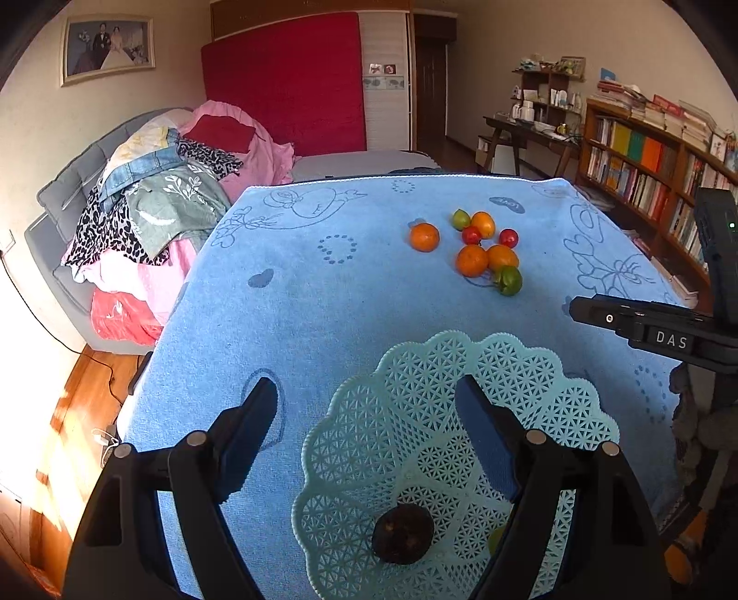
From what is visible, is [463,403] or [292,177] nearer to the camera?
[463,403]

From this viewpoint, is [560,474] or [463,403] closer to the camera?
[560,474]

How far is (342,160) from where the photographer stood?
191.9 cm

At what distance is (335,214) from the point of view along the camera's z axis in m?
0.43

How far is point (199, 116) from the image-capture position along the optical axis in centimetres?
144.7

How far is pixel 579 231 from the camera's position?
1.331 ft

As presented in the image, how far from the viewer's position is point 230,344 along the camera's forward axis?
25.5 centimetres

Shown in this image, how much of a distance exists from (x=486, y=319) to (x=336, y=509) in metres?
0.23

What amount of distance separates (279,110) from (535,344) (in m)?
3.25

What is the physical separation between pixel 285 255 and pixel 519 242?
1.114ft

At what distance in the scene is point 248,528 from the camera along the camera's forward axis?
13.8cm

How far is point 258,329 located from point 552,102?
2.58m

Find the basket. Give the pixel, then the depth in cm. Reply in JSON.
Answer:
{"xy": [531, 369], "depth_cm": 18.7}

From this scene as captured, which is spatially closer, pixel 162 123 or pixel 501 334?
pixel 501 334

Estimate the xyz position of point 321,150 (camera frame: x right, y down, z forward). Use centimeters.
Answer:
(-49.4, -169.3, 276.5)

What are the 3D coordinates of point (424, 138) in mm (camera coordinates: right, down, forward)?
(972, -2772, 4100)

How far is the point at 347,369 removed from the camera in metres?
0.24

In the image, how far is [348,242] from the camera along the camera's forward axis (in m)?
0.38
